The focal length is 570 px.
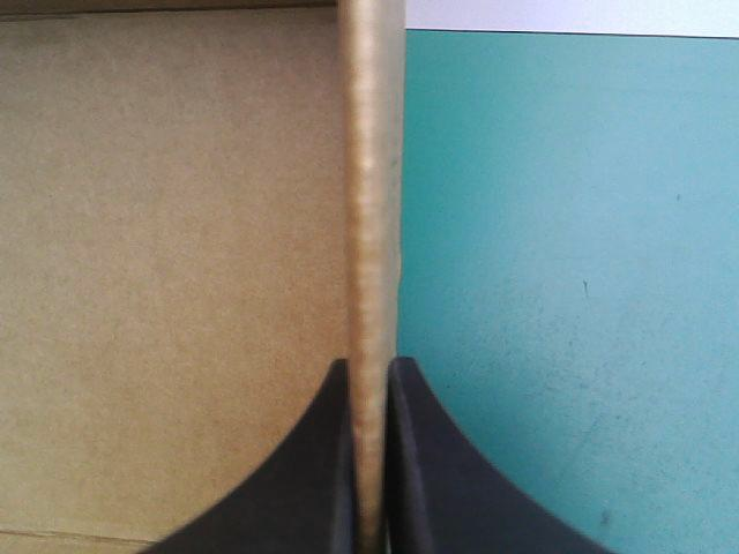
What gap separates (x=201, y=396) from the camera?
18.8 centimetres

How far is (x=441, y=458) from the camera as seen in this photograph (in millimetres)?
82

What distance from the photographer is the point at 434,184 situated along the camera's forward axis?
466 millimetres

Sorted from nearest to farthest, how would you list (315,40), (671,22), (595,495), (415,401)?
(415,401) < (315,40) < (595,495) < (671,22)

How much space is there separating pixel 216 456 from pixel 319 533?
141mm

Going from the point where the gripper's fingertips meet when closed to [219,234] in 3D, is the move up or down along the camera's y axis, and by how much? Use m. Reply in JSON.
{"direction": "up", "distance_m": 0.037}

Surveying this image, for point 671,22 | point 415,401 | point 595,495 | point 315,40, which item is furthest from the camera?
point 671,22

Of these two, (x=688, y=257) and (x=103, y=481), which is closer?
(x=103, y=481)

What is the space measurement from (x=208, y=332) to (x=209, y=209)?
0.131ft

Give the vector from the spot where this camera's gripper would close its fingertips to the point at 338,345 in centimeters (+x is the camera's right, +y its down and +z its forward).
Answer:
(-1.1, -0.2, 5.7)

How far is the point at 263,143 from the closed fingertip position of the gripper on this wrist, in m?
0.086

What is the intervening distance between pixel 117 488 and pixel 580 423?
0.906 feet

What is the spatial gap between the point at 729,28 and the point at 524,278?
0.823 feet

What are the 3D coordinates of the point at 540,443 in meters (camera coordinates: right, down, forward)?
(0.110, 0.123, 0.365)

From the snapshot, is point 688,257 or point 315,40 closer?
point 315,40

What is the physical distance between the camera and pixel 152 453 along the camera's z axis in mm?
193

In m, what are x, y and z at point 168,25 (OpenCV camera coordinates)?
(-0.058, -0.065, 0.168)

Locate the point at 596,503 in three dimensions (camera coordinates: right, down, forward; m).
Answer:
(0.136, 0.151, 0.342)

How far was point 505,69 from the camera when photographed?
0.489m

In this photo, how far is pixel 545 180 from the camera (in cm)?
43.6

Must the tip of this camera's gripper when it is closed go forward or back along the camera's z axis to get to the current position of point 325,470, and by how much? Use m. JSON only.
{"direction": "back", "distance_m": 0.045}

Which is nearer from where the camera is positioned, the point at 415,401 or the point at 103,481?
the point at 415,401

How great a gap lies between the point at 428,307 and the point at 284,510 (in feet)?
1.186

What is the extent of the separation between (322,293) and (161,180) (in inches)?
2.38

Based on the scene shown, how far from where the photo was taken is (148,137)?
0.569 ft

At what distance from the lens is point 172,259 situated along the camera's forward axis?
7.08 inches

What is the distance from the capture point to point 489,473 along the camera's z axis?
7.9 centimetres
